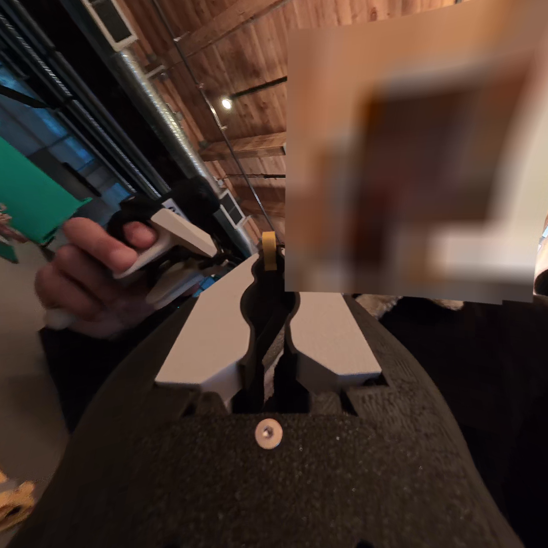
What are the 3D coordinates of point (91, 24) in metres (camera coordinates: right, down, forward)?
(-1.935, -2.650, 2.441)

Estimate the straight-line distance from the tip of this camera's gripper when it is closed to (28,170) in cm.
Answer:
140.2

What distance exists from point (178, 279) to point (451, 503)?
16.7 centimetres

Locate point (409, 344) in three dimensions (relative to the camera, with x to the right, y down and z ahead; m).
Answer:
(0.155, 0.080, 0.262)

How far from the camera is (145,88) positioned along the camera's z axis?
2.908 m

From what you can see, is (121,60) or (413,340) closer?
(413,340)

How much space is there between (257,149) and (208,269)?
3447 millimetres

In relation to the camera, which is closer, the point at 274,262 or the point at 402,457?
the point at 402,457

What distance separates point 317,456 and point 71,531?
4.3cm

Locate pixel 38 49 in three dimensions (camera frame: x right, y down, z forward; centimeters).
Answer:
(-385.1, -366.9, 375.3)

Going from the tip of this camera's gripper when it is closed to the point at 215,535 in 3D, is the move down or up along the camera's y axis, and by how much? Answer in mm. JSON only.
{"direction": "down", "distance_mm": 57}

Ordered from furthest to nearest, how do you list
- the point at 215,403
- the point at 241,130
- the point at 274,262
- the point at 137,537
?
the point at 241,130
the point at 274,262
the point at 215,403
the point at 137,537

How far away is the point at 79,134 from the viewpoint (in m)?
4.859

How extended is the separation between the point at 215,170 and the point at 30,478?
16.436 ft

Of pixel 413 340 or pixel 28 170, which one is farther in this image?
pixel 28 170

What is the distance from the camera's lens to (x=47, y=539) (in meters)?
0.039

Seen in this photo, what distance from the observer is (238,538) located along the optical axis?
37 mm

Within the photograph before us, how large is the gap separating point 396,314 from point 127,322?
1.002 feet

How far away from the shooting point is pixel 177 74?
337.7 centimetres

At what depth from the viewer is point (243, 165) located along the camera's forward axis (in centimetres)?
418.8

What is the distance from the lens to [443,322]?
26.6 centimetres

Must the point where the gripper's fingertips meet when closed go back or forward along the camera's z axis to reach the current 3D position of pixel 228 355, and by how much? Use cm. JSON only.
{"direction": "back", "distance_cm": 8.2}

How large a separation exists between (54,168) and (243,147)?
4.339 meters

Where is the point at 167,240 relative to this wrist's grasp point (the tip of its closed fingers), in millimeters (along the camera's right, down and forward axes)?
(-73, -8, 4)

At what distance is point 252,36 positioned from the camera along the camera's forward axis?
2466mm

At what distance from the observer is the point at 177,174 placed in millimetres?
4908

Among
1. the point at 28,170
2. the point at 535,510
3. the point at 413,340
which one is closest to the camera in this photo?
the point at 535,510
